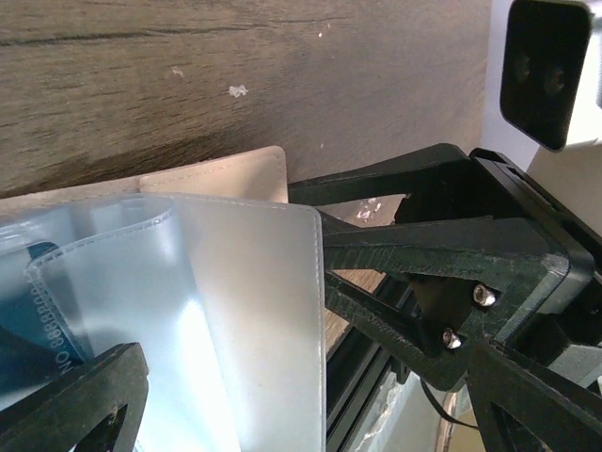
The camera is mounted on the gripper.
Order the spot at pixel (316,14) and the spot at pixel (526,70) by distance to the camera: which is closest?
the spot at pixel (526,70)
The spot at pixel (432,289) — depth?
5.4 in
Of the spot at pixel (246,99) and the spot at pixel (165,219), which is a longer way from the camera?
the spot at pixel (246,99)
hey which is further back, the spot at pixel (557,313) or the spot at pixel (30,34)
the spot at pixel (557,313)
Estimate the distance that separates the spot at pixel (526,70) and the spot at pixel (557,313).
3.1 in
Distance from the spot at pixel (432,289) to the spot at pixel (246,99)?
3.9 in
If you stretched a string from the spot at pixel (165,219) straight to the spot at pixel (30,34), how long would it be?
1.9 in
